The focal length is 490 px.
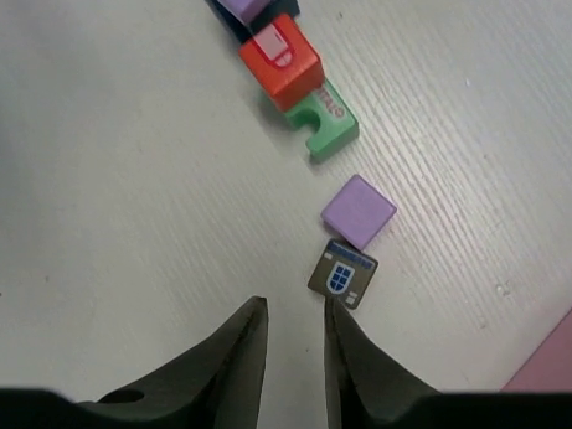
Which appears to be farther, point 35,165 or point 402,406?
point 35,165

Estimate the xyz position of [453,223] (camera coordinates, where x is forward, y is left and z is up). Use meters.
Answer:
(0.277, -0.097, -0.005)

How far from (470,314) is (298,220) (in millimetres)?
115

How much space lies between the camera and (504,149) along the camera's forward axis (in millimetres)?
274

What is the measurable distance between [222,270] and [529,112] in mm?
201

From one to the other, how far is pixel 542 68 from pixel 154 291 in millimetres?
264

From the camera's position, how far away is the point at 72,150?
1.039 feet

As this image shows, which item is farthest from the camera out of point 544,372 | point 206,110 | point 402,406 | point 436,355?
point 206,110

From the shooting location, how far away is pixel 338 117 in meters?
0.261

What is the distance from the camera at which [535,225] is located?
26.9cm

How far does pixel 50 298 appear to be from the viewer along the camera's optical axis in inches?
12.37

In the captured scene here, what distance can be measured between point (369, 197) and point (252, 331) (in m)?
0.150

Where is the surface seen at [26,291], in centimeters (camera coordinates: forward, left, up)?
(31.7, 16.6, -5.0)

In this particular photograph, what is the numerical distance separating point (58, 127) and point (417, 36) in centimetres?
22.7

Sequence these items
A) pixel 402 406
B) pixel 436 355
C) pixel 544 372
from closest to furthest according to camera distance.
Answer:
1. pixel 402 406
2. pixel 544 372
3. pixel 436 355

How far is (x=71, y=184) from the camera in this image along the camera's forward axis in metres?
0.316

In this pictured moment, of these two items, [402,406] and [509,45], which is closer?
[402,406]

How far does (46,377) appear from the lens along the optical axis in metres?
0.312

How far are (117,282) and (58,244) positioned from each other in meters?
0.045

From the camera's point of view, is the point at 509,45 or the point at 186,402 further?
the point at 509,45

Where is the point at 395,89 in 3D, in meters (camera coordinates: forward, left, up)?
(0.286, -0.064, 0.072)

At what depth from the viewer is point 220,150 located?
0.301m

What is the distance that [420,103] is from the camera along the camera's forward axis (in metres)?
0.284
